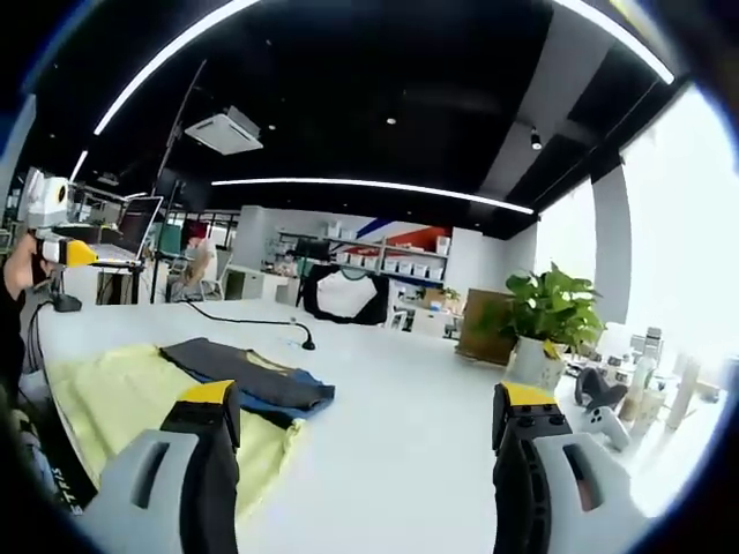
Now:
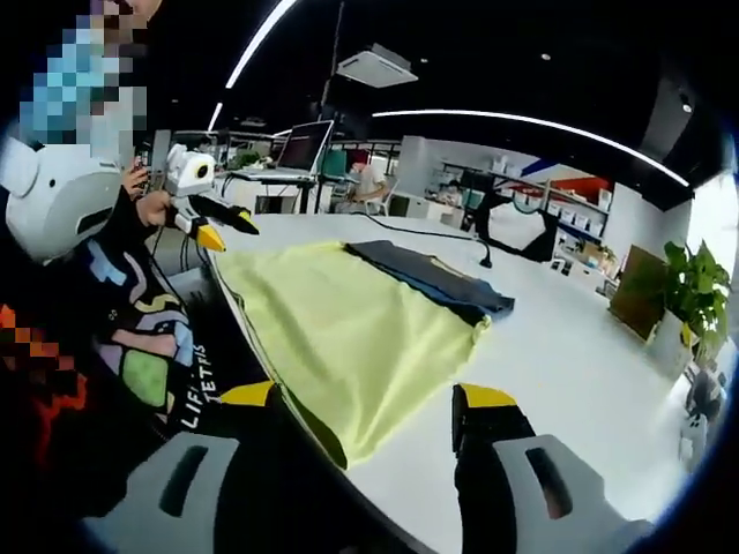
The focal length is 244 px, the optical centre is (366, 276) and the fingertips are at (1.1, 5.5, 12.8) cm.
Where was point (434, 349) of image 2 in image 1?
[244, 463]
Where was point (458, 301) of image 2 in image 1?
[268, 406]
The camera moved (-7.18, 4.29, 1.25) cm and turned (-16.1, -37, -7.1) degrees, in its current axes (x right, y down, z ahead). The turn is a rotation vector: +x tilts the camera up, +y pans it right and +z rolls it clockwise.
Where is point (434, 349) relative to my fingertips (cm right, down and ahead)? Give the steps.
Match in image 1: (244, 463)
Lens distortion: too large to triangulate
Estimated depth ≈ 22.5 cm
Right of the camera ≈ 6.7 cm
Down from the camera ≈ 7.1 cm
Offset = (right, down, depth) - fingertips = (6.7, 7.1, 22.5) - (1.1, 5.5, 12.8) = (5.6, 1.6, 9.7) cm
Between the fingers? no
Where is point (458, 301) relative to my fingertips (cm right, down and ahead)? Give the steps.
Match in image 1: (268, 406)
Lens distortion: too large to triangulate
Estimated depth ≈ 32.7 cm
Right of the camera ≈ 13.1 cm
Down from the camera ≈ 3.6 cm
Offset = (right, down, depth) - fingertips = (13.1, 3.6, 32.7) - (1.1, 5.5, 12.8) = (12.0, -1.9, 19.9) cm
Between the fingers? no
